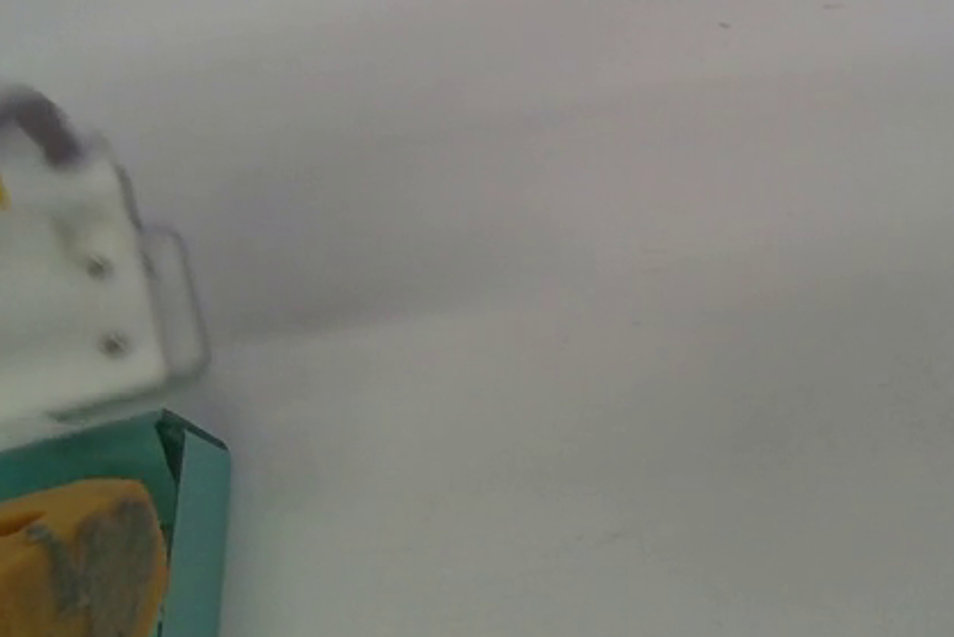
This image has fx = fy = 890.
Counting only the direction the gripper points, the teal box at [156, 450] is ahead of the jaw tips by eighteen centimetres.
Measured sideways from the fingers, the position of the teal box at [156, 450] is sixteen centimetres to the left.
